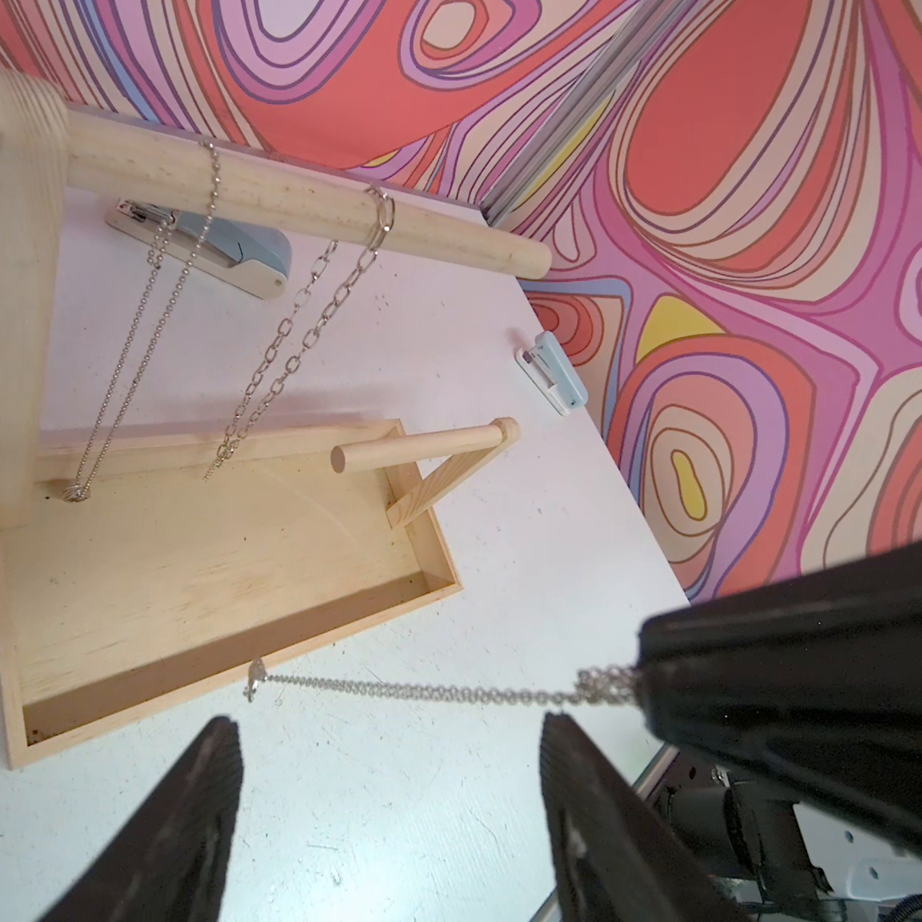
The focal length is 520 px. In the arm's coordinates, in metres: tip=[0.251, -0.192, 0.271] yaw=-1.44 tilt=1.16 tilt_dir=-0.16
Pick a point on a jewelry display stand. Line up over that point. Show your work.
Jewelry display stand: pixel (177, 578)
Going straight down, the gripper lands at: (116, 803)
Error right in the image ≈ 0.004 m
Error up in the image ≈ 0.115 m
Image right, in the arm's axes = (cos(yaw), sin(yaw)) = (cos(-1.44), sin(-1.44)) = (0.130, -0.991)
Image up, in the arm's axes = (-sin(yaw), cos(yaw)) = (0.991, 0.130)
Move = error right × image right + error up × image up = 0.004 × (0.130, -0.991) + 0.115 × (0.991, 0.130) = (0.114, 0.011) m
New position = tip + move = (0.251, -0.192) + (0.114, 0.011) = (0.365, -0.181) m
Length of the move = √(0.114² + 0.011²) = 0.115 m
Already lined up (within 0.02 m)? 0.115 ≥ 0.02, so no
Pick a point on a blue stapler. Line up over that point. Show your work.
Blue stapler: pixel (243, 254)
Going straight down, the gripper lands at: (116, 803)
Error right in the image ≈ -0.010 m (measured in the arm's xy plane; from this camera angle, the point appears right of the landing spot)
Error up in the image ≈ 0.379 m
Image right, in the arm's axes = (cos(yaw), sin(yaw)) = (cos(-1.44), sin(-1.44)) = (0.130, -0.991)
Image up, in the arm's axes = (-sin(yaw), cos(yaw)) = (0.991, 0.130)
Move = error right × image right + error up × image up = -0.010 × (0.130, -0.991) + 0.379 × (0.991, 0.130) = (0.374, 0.059) m
New position = tip + move = (0.251, -0.192) + (0.374, 0.059) = (0.625, -0.133) m
Length of the move = √(0.374² + 0.059²) = 0.379 m
Already lined up (within 0.02 m)? 0.379 ≥ 0.02, so no
